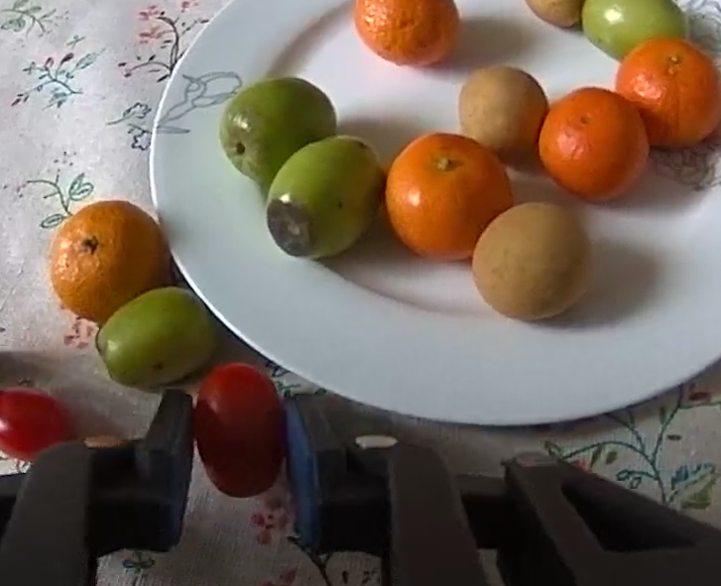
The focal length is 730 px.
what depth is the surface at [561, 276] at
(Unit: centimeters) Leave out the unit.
16.5
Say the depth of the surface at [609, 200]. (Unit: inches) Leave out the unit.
7.8
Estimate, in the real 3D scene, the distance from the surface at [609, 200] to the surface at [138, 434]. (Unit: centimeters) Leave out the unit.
14.1
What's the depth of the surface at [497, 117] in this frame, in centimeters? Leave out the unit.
19.6
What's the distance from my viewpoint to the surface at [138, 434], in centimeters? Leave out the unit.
17.9
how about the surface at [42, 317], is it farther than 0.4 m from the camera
no
